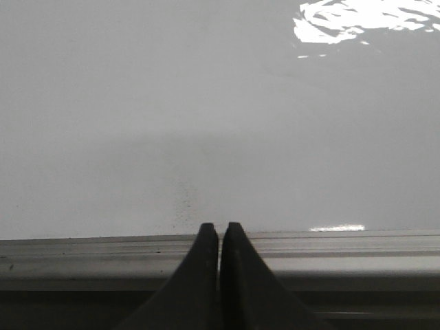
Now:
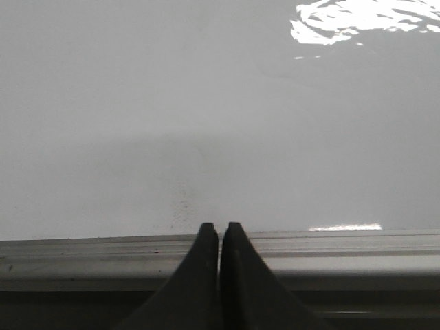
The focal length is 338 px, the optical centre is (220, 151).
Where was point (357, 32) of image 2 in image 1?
[362, 31]
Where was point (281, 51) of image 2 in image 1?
[285, 50]
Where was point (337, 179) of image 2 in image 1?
[341, 179]
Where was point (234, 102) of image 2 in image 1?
[237, 101]
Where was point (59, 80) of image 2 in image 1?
[61, 77]
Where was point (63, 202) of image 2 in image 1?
[64, 201]
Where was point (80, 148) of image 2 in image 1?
[81, 146]
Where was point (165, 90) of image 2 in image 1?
[167, 88]
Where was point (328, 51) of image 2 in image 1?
[333, 50]
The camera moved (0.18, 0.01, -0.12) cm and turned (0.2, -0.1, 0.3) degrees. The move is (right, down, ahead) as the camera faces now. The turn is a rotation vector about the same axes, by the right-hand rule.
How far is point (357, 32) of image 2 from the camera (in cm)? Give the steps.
Same point in image 1: (362, 31)
Lens distortion: small
Corrected for the turn = (362, 31) rotated by (-0.2, 0.1, -0.3) degrees = (362, 31)
Shift in x = 362 - 357 = 5 px, too small to triangulate
Depth ≈ 17.4 cm
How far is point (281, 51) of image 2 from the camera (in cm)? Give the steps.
Same point in image 1: (285, 50)
Lens distortion: small
Corrected for the turn = (285, 50) rotated by (-0.2, 0.1, -0.3) degrees = (285, 51)
Shift in x = 285 - 281 = 4 px, too small to triangulate
Depth ≈ 17.3 cm
